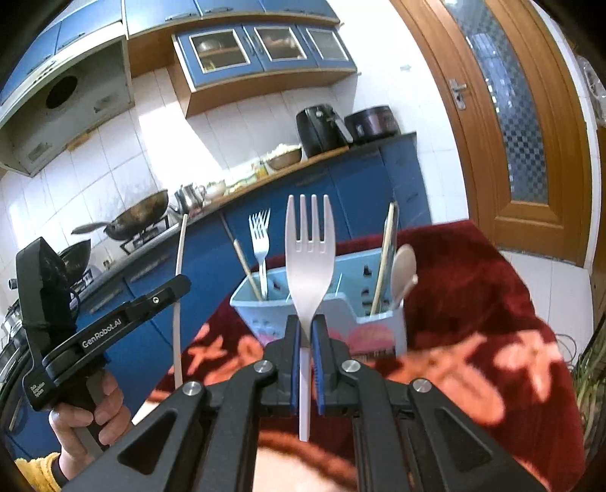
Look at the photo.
### Is pixel 455,100 nearer to the camera than pixel 447,206, or the other way round?
Pixel 455,100.

### Which object, pixel 149,147 or pixel 336,355, has more distance to the camera?
Pixel 149,147.

### Now determine: pixel 263,167 or pixel 181,198, which is farther from the camera?
Pixel 263,167.

